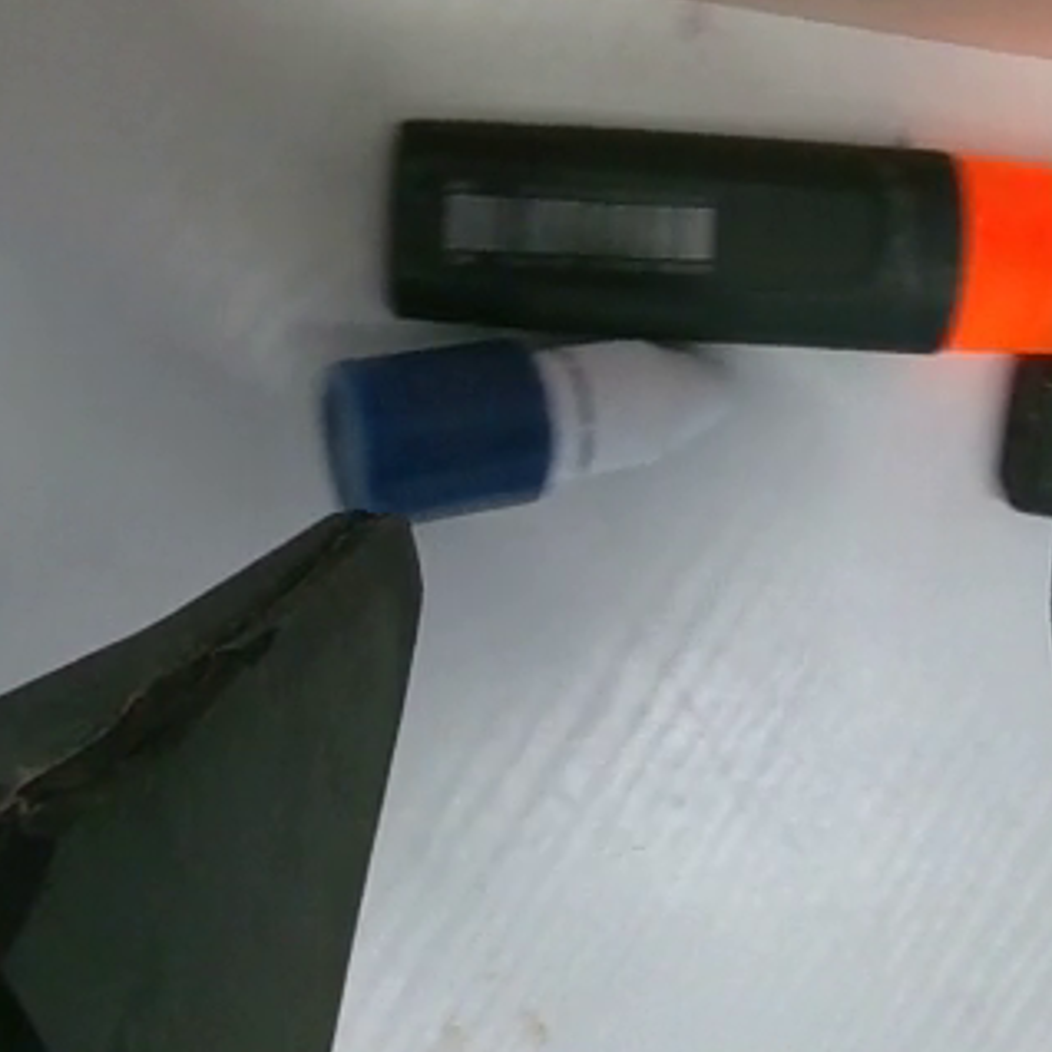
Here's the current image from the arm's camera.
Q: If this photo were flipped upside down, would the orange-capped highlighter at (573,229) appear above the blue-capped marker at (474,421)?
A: No
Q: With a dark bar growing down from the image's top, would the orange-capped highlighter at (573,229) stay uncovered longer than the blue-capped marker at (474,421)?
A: No
